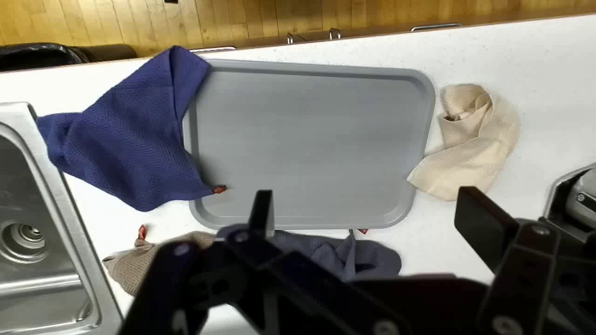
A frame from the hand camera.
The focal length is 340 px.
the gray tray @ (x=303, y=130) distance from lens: 58.1 centimetres
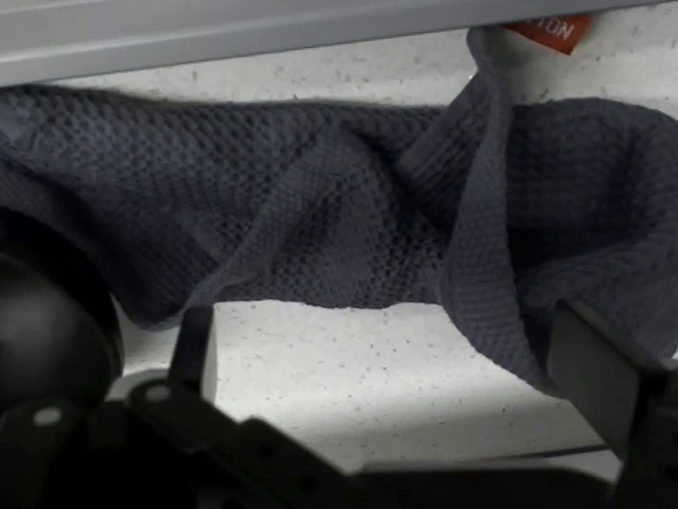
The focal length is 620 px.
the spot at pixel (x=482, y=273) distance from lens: 20.9 centimetres
